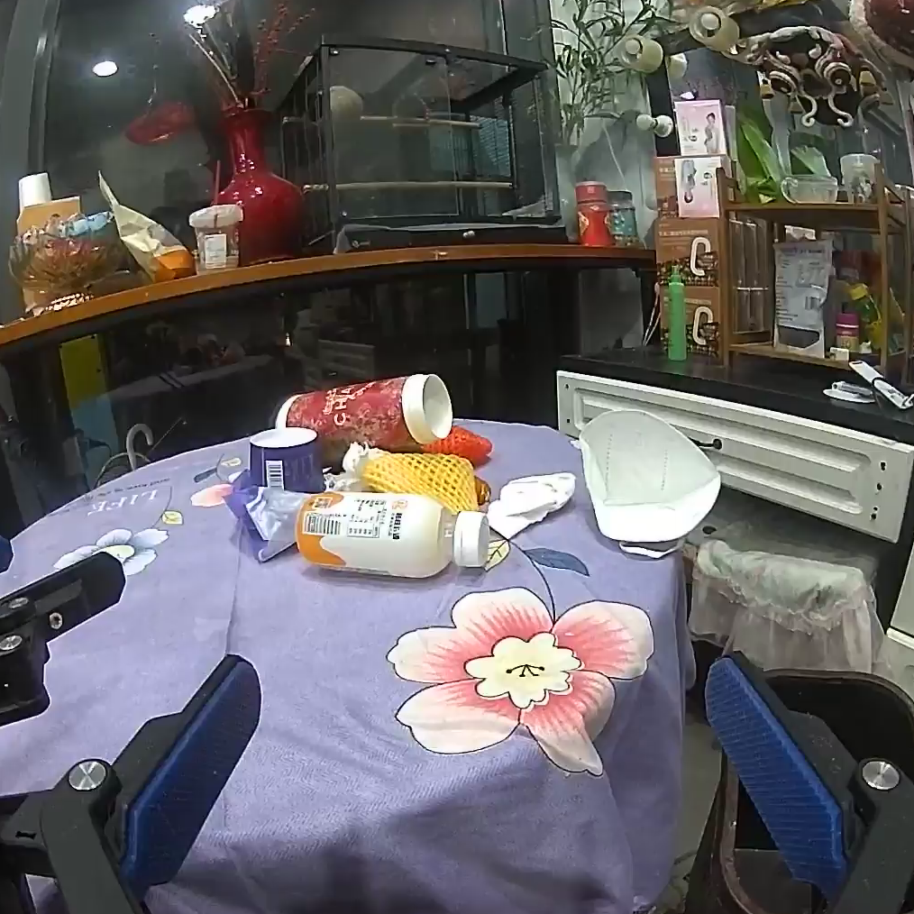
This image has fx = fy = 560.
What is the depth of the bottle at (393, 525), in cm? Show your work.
Real size ~ 5.8 cm
Endpoints: (390, 575), (395, 494)
Size in the image = sqrt((395 - 390)**2 + (575 - 494)**2) = 81 px
Depth = focal length * real size / size in the image = 560 * 5.8 / 81 = 40.1 cm
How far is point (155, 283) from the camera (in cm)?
78.0
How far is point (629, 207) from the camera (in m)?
1.186
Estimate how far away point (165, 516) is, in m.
0.543
